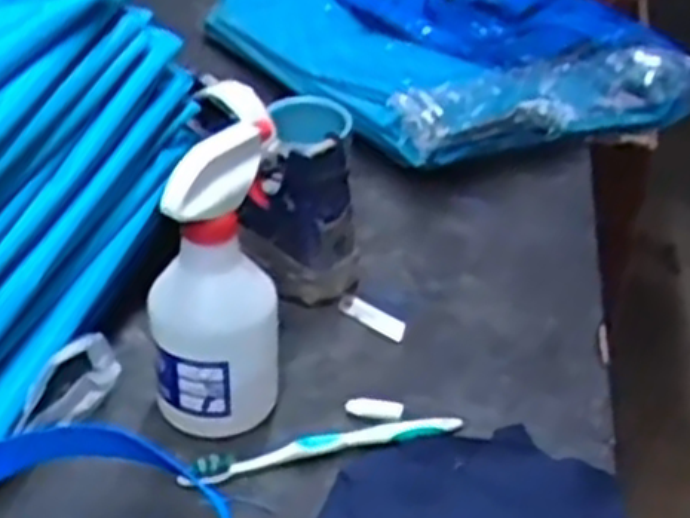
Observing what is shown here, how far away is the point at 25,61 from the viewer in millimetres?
592

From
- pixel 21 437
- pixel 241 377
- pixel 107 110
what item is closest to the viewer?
pixel 21 437

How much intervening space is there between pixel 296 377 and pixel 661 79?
1.824 feet

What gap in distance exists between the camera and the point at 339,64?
99.8 cm

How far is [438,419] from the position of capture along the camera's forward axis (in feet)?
2.145

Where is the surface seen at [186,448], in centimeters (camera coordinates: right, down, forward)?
(-10.1, 12.1, 65.3)

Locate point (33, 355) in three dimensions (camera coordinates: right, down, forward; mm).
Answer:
(-188, 58, 618)

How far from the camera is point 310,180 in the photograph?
0.729 meters

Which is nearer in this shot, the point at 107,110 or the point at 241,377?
the point at 241,377

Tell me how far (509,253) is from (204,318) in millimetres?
308

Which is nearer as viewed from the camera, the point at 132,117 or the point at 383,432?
the point at 383,432

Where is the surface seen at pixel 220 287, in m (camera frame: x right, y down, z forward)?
(-0.074, 0.017, 0.611)

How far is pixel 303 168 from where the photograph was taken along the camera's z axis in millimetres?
723

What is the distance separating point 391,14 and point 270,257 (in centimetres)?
41.3

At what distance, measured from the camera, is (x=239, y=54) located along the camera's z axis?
3.611 ft

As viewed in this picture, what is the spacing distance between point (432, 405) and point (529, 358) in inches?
3.49

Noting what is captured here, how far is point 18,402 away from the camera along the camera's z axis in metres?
0.594

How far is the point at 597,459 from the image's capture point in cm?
64.5

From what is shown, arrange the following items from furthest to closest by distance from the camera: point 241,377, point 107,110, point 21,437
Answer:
point 107,110
point 241,377
point 21,437

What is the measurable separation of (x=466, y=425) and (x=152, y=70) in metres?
0.331

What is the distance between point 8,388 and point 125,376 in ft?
0.354

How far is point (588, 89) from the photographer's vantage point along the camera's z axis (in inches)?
39.95

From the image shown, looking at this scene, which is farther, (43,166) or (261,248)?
(261,248)
